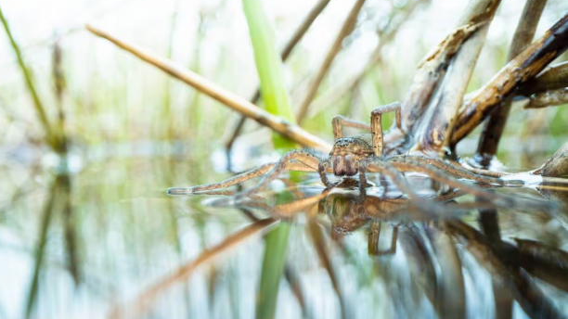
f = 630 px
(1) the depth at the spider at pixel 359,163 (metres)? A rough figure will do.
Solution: 0.10 meters
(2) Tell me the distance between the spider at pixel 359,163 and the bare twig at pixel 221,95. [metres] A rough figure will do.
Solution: 0.05 meters
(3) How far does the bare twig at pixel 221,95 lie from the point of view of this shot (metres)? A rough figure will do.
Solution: 0.14 meters
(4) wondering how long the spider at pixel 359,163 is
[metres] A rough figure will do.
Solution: 0.06 meters
